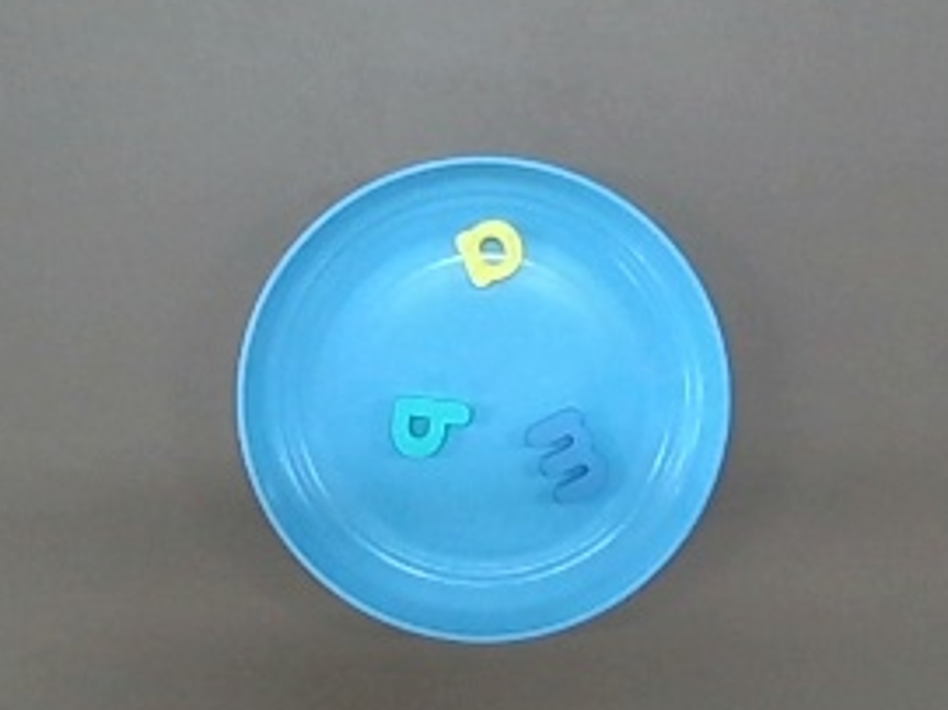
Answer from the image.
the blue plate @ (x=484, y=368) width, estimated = 197 mm
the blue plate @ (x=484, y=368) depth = 563 mm
